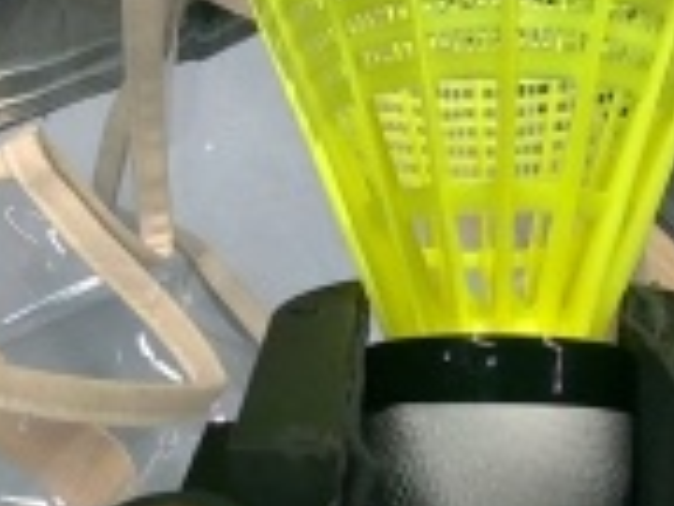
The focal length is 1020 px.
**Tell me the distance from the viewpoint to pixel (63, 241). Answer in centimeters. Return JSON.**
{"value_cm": 30.3}

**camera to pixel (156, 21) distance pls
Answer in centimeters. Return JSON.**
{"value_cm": 28.4}

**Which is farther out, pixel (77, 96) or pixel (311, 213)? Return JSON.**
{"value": "pixel (311, 213)"}

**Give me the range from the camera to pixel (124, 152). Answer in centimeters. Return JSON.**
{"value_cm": 33.9}

